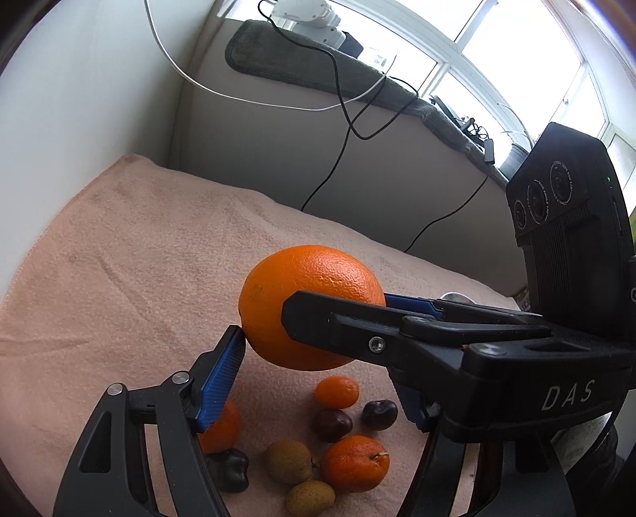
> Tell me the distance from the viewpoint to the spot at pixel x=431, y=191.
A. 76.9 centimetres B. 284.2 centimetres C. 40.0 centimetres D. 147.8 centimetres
C.
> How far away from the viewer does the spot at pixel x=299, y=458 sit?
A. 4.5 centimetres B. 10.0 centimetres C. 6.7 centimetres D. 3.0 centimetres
B.
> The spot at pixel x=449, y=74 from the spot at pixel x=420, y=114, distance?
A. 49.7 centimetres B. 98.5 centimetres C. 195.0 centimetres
B.
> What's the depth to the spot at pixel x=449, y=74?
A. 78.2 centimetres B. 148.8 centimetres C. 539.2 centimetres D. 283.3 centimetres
A.
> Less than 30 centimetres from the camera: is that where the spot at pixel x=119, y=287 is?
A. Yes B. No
A.
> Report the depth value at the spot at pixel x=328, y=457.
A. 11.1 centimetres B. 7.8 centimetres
A.
